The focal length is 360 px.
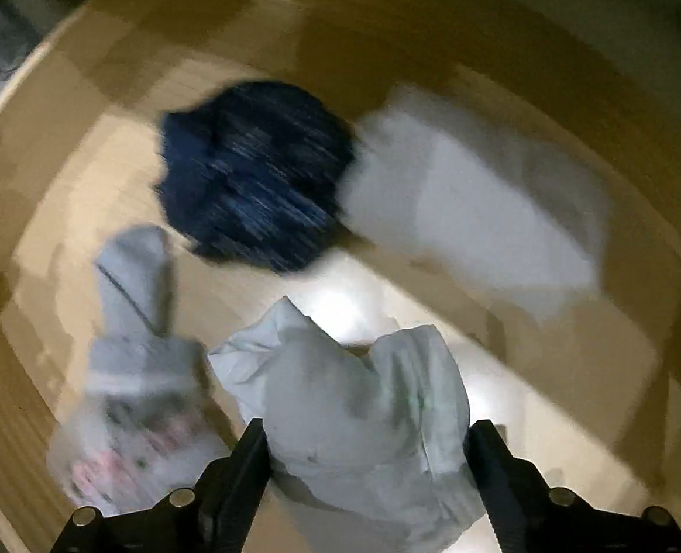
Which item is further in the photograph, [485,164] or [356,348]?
[356,348]

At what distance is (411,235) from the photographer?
0.374 feet

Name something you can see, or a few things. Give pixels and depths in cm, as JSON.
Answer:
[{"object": "dark blue speckled underwear", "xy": [256, 176], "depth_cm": 12.0}, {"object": "pale white garment", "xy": [367, 439], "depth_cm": 8.8}]

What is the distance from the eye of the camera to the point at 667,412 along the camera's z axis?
0.390 ft

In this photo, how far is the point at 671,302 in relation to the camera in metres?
0.131

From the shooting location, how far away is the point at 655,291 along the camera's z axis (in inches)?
5.25

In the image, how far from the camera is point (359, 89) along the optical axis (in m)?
0.168

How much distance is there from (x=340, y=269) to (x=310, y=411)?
70mm

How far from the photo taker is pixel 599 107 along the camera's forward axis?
0.160 meters

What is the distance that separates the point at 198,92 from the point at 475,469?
22.4cm

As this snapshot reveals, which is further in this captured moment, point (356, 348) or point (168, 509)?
point (356, 348)

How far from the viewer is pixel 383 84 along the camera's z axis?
168 mm

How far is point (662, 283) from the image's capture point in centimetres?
13.4

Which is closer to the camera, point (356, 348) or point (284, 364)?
point (284, 364)

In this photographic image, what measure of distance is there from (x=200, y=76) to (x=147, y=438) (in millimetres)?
193

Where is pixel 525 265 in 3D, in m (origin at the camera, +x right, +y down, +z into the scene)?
(0.060, -0.005, 0.107)

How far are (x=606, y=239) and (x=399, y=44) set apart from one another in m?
0.153

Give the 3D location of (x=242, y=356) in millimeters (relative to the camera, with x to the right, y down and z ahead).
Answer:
(-29, 23, 102)
